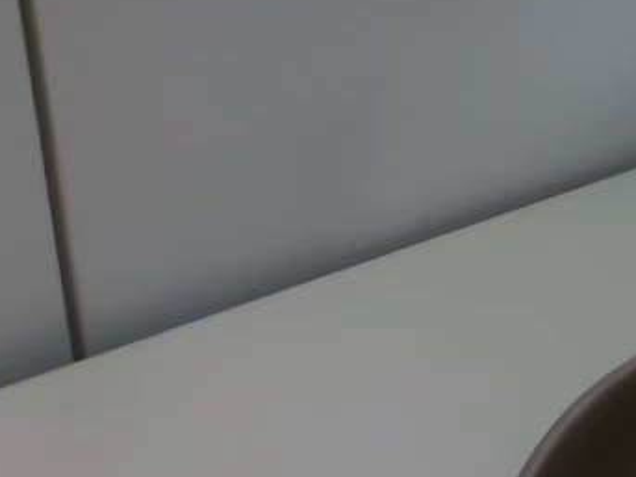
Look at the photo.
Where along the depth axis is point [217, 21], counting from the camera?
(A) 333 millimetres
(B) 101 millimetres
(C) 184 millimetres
(A)
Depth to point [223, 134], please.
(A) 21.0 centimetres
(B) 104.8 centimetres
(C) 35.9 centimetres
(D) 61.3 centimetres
(C)
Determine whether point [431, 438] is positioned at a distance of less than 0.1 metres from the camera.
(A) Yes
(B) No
(B)
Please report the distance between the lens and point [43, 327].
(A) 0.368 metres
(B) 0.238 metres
(A)
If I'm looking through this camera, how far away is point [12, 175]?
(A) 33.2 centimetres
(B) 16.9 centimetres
(A)
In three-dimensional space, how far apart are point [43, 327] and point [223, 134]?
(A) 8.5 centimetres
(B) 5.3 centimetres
(A)
